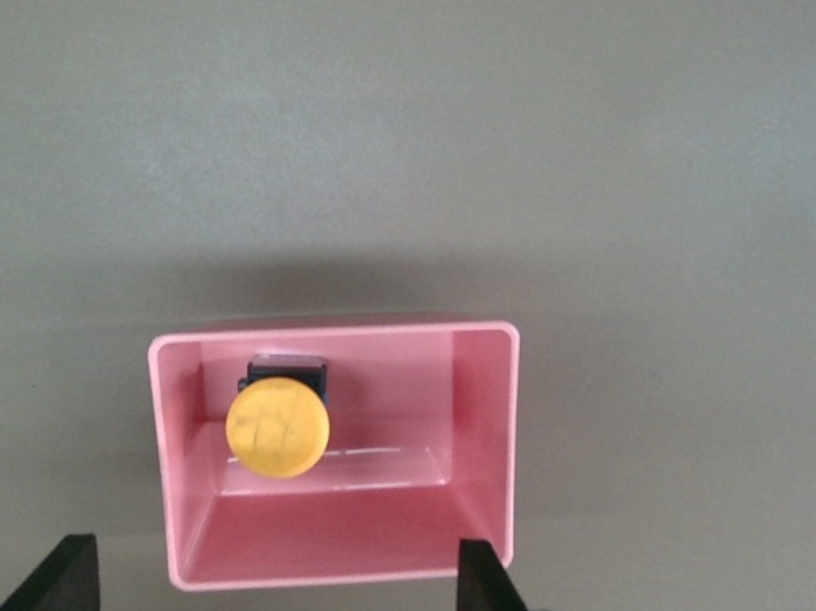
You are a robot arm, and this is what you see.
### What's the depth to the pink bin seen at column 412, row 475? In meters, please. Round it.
0.32 meters

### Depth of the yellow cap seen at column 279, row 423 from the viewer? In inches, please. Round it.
9 inches

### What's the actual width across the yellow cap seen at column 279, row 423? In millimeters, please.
39 millimeters

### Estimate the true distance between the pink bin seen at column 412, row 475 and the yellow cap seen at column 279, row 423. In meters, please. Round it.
0.12 meters

